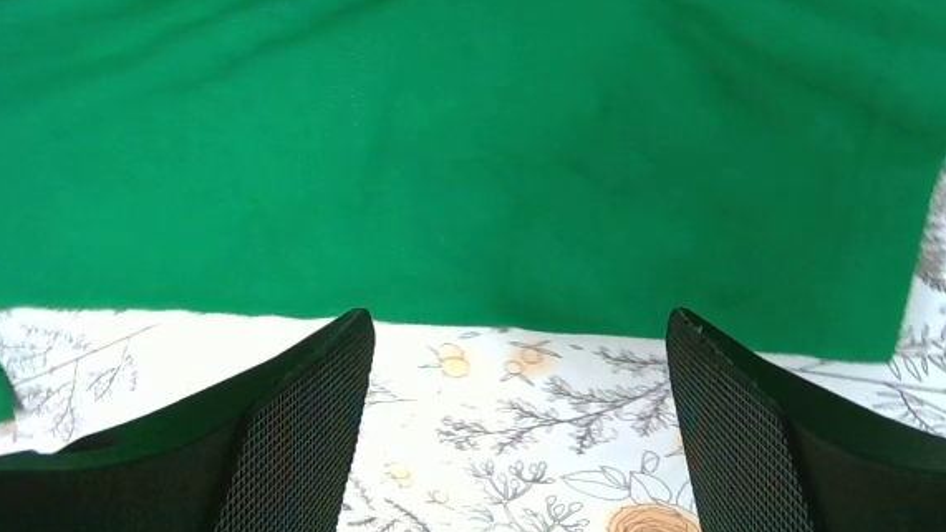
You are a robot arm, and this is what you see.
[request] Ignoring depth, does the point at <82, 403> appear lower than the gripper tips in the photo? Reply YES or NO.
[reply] YES
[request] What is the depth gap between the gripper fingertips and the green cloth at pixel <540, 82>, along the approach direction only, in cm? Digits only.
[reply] 6.9
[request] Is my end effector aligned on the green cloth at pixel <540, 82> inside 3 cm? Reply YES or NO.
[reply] YES
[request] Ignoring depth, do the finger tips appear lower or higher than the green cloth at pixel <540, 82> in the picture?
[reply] lower
